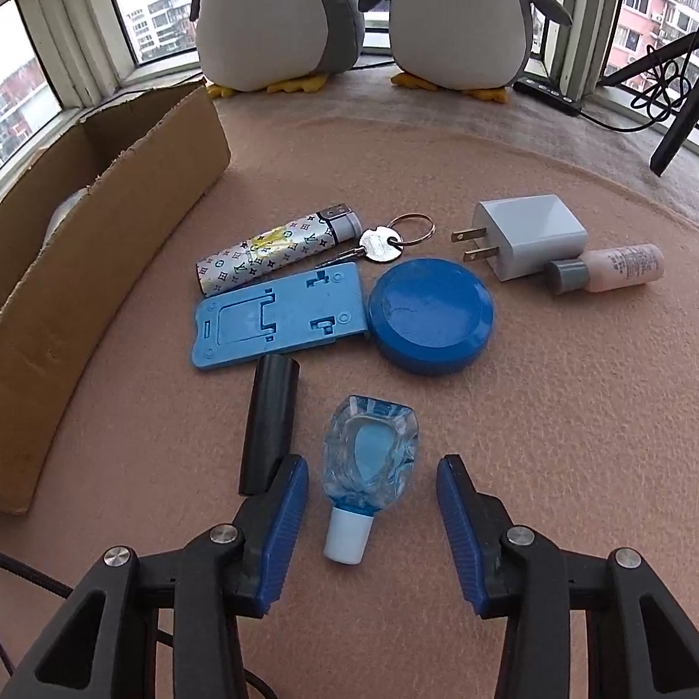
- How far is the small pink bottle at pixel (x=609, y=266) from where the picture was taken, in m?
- 0.141 metres.
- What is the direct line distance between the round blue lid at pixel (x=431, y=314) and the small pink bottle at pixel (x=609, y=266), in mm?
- 91 millimetres.
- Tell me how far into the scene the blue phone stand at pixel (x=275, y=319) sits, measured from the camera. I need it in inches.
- 5.9 inches.
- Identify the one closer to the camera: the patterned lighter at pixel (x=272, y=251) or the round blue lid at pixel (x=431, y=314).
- The round blue lid.
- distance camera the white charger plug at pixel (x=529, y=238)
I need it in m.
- 0.143 metres.
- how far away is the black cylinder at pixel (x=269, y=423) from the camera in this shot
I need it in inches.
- 4.8 inches.
